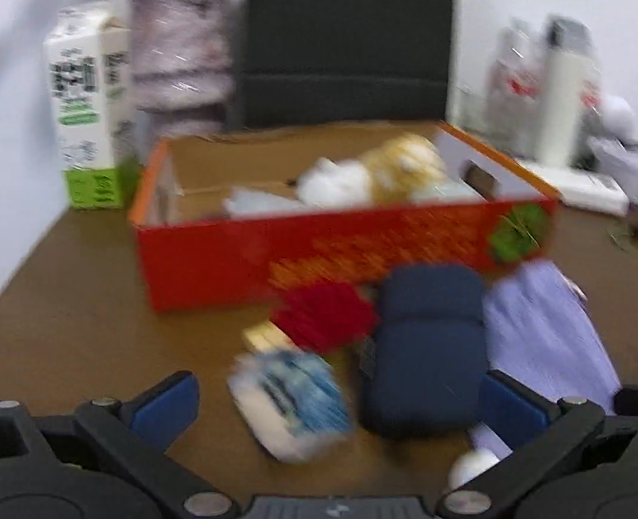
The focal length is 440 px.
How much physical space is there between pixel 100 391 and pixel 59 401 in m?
0.029

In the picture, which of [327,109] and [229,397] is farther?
[327,109]

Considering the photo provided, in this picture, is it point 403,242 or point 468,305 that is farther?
point 403,242

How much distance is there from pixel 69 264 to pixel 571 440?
1.333 feet

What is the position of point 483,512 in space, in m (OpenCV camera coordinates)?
(0.024, 0.038, 0.056)

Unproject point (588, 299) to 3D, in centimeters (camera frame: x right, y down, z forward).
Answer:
(22.3, 3.2, 32.0)

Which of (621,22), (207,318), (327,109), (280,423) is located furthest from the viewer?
(621,22)

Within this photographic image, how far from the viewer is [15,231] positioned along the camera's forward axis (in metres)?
0.656

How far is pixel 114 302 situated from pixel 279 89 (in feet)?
1.031

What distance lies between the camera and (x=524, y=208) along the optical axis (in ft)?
1.055

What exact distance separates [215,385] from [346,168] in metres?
0.245

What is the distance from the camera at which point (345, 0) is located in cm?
45.7

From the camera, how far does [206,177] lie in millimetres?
485

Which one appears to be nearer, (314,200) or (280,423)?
(280,423)

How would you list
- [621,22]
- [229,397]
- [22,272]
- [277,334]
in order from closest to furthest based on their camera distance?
[229,397]
[277,334]
[22,272]
[621,22]

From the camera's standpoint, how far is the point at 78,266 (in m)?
0.363

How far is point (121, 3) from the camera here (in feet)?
1.669

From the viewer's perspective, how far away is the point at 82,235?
1.364 feet

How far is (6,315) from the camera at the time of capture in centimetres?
29.7

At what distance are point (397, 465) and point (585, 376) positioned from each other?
123 millimetres

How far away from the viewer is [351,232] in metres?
0.297

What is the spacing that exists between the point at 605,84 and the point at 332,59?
0.519 metres

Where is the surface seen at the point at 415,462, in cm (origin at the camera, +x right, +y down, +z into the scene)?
(4.7, 10.1, 20.2)
